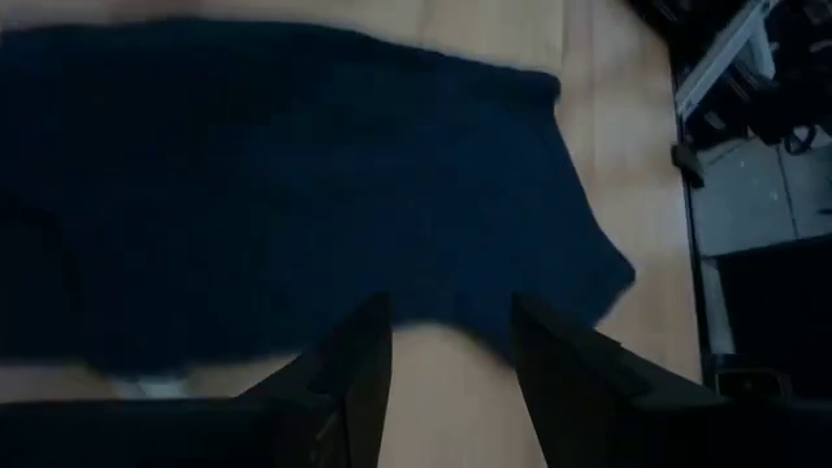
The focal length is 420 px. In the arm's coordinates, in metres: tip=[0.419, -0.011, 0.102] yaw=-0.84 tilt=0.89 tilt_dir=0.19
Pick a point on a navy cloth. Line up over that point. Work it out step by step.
Navy cloth: pixel (264, 169)
Spot straight below the gripper: (324, 351)
Error right in the picture ≈ -0.038 m
Error up in the picture ≈ 0.078 m
Picture right, in the arm's axes = (cos(yaw), sin(yaw)) = (cos(-0.84), sin(-0.84)) = (0.667, -0.745)
Picture up, in the arm's axes = (-sin(yaw), cos(yaw)) = (0.745, 0.667)
Move = error right * picture right + error up * picture up = -0.038 * (0.667, -0.745) + 0.078 * (0.745, 0.667) = (0.033, 0.080) m
New position = tip + move = (0.419, -0.011) + (0.033, 0.080) = (0.452, 0.069) m
Length of the move = sqrt(0.033^2 + 0.080^2) = 0.087 m
Lined up already (within 0.02 m)? 0.087 >= 0.02, so no
